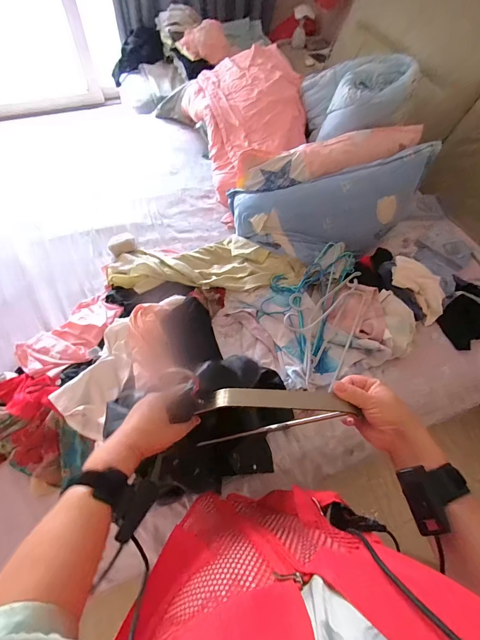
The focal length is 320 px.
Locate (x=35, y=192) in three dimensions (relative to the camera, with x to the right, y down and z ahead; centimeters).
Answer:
(-90.1, -56.2, 142.0)

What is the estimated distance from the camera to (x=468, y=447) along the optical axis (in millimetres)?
1547

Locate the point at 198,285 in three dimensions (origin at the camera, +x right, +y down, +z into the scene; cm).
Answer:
(-14.5, -11.8, 111.2)

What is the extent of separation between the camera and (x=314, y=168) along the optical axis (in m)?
1.16

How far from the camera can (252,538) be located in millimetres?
369

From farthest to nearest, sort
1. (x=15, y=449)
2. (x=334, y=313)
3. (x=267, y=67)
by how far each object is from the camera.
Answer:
(x=267, y=67) > (x=334, y=313) > (x=15, y=449)

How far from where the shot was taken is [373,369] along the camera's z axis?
1.08 meters

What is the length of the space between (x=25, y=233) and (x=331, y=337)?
118.6 cm

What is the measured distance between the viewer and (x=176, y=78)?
6.907ft

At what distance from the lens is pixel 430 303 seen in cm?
117.4

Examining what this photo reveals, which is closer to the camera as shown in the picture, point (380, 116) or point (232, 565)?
point (232, 565)

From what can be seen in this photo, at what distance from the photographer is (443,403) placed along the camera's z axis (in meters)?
1.19

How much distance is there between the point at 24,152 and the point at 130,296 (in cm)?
112.6

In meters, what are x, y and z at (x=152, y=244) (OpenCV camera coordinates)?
(-0.335, -0.288, 1.238)

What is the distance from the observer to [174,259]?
3.765 ft

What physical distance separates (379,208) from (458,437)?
46.19 inches

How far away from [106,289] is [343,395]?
92.1 cm

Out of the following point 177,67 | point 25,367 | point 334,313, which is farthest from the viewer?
point 177,67

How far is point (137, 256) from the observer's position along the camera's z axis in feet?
3.80

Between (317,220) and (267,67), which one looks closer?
(317,220)

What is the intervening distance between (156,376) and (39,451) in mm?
343

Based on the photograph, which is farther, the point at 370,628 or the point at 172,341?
the point at 172,341

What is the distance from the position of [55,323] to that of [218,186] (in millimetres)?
815
